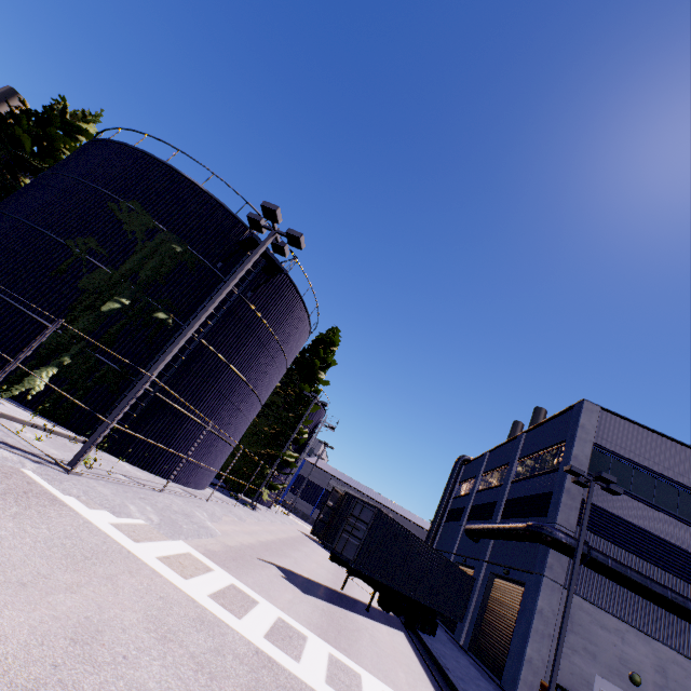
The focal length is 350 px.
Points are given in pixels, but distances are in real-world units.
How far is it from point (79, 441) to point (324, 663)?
1174 centimetres

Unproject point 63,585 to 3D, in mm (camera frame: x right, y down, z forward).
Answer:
(-3856, 3281, 4719)

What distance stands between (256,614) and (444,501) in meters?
36.0

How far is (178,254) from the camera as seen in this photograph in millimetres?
16188

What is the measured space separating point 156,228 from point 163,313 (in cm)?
415

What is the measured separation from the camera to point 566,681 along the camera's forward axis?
49.1ft

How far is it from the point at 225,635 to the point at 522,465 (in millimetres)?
25308

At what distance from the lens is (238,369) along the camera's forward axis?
18.7 m

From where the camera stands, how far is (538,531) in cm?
1686

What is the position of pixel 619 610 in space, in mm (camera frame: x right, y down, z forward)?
(12762, 12359, 16109)

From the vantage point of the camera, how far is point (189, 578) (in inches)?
294

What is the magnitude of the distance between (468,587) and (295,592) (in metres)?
13.5

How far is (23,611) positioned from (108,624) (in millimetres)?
1048

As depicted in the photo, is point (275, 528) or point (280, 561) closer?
point (280, 561)

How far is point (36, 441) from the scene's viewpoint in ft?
32.9

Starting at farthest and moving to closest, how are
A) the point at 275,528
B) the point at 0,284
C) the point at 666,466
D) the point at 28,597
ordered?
the point at 275,528 > the point at 666,466 > the point at 0,284 > the point at 28,597

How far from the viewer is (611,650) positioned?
15445 mm

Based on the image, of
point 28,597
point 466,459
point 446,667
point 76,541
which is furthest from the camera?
point 466,459

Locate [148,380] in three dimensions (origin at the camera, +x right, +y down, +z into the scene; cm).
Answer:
(-573, 102, 1004)

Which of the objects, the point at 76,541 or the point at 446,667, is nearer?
the point at 76,541

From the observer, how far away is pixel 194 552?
9312 millimetres

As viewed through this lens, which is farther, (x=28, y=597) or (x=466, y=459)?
(x=466, y=459)

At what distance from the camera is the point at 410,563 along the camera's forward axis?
640 inches
